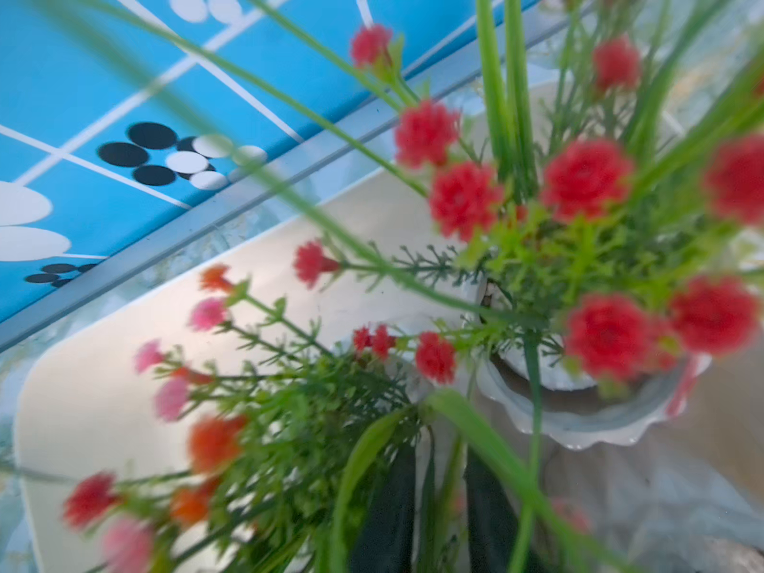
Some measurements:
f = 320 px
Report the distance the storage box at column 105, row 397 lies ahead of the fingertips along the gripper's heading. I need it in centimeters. 9.7
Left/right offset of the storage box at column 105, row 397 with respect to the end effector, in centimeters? left by 22.0
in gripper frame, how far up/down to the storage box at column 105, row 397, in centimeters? down by 7.4
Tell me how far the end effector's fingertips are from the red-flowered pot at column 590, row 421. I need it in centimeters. 6.0
